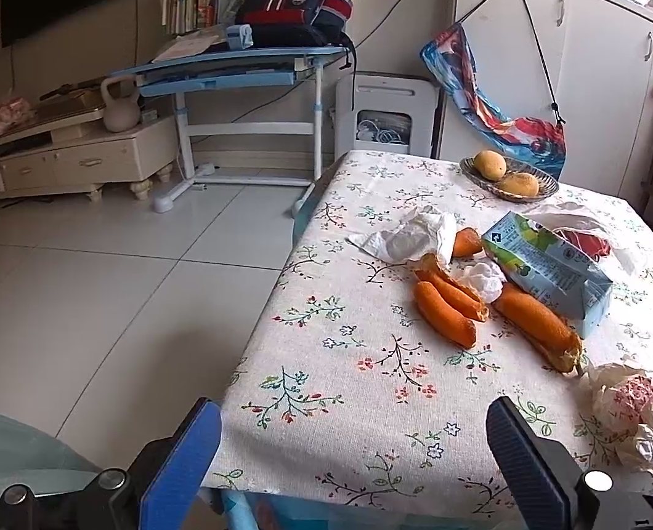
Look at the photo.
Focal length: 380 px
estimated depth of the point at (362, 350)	0.25 m
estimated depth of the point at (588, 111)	1.07 m
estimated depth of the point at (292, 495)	0.19 m
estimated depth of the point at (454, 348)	0.25 m
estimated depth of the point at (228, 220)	1.32 m
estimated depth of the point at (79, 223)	1.37 m
